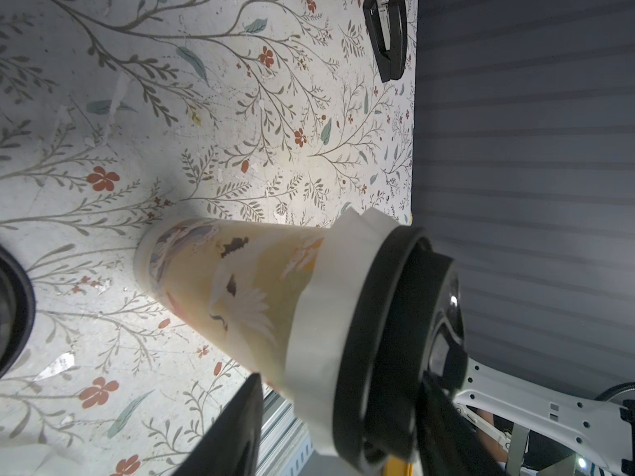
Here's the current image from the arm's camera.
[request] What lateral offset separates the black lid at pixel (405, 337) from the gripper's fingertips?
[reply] right 20 mm
